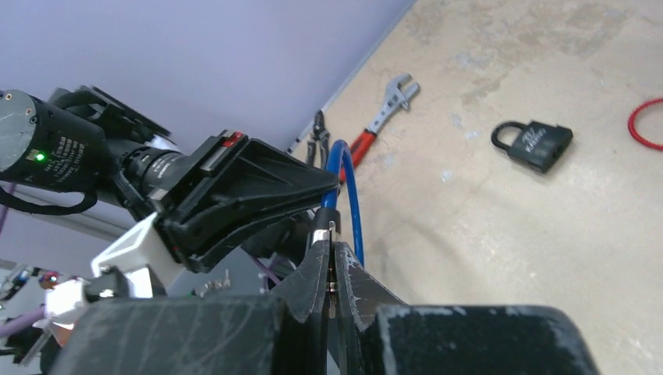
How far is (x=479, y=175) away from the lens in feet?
1.49

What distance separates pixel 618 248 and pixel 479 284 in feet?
0.46

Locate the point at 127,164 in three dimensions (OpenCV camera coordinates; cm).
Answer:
(-16.3, -2.1, 26.0)

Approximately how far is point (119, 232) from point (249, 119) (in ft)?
1.20

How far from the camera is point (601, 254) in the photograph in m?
0.34

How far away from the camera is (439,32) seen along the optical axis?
623mm

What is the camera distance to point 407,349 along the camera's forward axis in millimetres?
30

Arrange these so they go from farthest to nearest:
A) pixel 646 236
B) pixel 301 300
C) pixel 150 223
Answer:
pixel 646 236, pixel 150 223, pixel 301 300

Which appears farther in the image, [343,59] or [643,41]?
[343,59]

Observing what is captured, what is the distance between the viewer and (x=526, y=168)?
421 millimetres

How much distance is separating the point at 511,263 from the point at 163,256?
0.35 metres

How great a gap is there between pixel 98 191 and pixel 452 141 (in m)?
0.44

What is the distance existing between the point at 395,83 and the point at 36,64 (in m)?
0.57

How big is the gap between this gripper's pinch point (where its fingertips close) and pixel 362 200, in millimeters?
415

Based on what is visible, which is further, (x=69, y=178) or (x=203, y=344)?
(x=69, y=178)

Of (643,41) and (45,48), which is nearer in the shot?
(643,41)

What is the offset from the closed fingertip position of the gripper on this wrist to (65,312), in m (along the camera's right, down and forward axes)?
(-0.145, 0.038, 0.032)

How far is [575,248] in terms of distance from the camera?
35.4 cm

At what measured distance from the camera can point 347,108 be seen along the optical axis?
0.69 m

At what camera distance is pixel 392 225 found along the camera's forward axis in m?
0.50

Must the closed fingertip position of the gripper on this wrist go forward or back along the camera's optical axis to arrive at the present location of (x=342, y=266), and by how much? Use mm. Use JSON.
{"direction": "back", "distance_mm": 41}

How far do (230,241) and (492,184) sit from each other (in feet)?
1.11

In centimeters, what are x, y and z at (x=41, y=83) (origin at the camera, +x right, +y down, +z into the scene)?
(-46.9, -17.1, 53.0)

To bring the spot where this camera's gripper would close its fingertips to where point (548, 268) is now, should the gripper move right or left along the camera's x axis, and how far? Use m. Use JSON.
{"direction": "right", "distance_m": 0.228}

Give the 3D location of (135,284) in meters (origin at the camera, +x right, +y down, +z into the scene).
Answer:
(-0.126, 0.058, 0.210)

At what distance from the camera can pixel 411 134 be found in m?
0.56

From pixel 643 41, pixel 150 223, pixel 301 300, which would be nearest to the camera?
pixel 301 300
